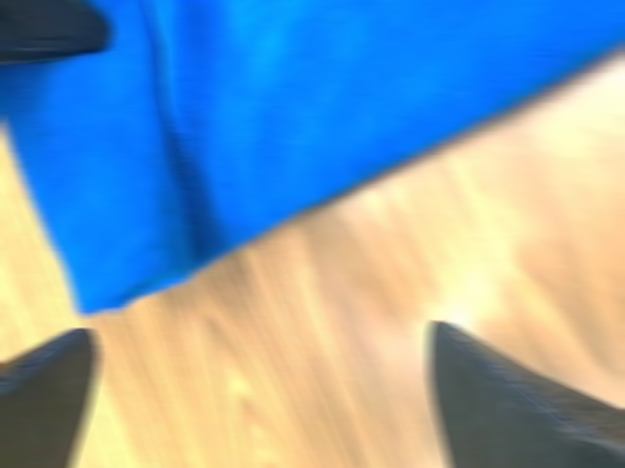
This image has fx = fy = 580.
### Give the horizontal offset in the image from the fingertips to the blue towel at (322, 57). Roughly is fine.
right 2 cm

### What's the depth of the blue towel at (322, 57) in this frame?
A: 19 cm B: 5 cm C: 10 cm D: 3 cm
A

